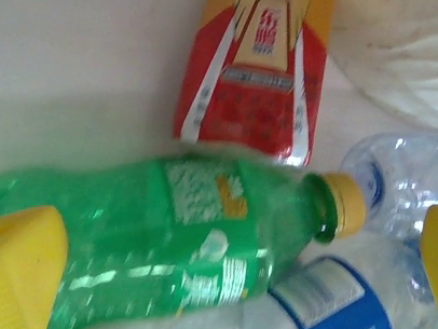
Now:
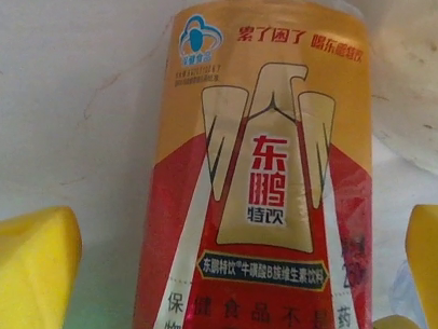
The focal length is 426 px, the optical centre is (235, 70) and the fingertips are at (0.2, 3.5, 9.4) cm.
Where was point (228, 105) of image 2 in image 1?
out of view
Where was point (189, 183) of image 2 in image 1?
[220, 32]
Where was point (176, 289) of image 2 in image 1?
[206, 86]
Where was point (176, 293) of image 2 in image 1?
[206, 88]
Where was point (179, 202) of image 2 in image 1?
[213, 42]
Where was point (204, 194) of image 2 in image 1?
[229, 37]
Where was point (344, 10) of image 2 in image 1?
out of view
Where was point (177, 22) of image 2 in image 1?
out of view
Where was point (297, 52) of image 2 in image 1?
out of view
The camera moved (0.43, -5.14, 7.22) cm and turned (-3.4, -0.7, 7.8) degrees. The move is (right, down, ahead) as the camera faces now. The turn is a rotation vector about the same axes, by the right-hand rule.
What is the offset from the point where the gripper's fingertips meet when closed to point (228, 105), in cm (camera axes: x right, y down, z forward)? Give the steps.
Match in image 1: out of view, so can't triangulate
Depth ≈ 9.9 cm
Right of the camera = (x − centre x) × depth / focal length = (228 − 235) × 9.9 / 426 = -0.2 cm
Down from the camera = (y − centre y) × depth / focal length = (105 − 70) × 9.9 / 426 = 0.8 cm
Offset = (right, down, depth) − fingertips = (-0.2, 0.8, 9.9) − (0.2, 3.5, 9.4) = (-0.4, -2.7, 0.5) cm
Between the fingers? no
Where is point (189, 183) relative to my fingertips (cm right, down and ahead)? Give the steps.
Match in image 1: (220, 32)
Lens distortion: small
Without the rotation = (220, 32) rotated by (3.4, 0.7, -7.8) degrees = (218, 9)
Disparity in y = 9 − 183 = -174 px
Pixels from centre = 9 − 70 = -61 px
Depth = (focal length × move down − pixels from centre × move ahead) / disparity = (426 × (-5.14) − (-61) × 7.22) / (-174) = (-2189.64 − (-440.42)) / (-174) = -1749.22 / (-174) = 10.1 cm
Right of the camera = (x − centre x) × depth / focal length = (189 − 235) × 10.1 / 426 = -1.1 cm
Down from the camera = (y − centre y) × depth / focal length = (183 − 70) × 10.1 / 426 = 2.7 cm
Offset = (right, down, depth) − fingertips = (-1.1, 2.7, 10.1) − (0.2, 3.5, 9.4) = (-1.3, -0.8, 0.7) cm
Between the fingers? maybe
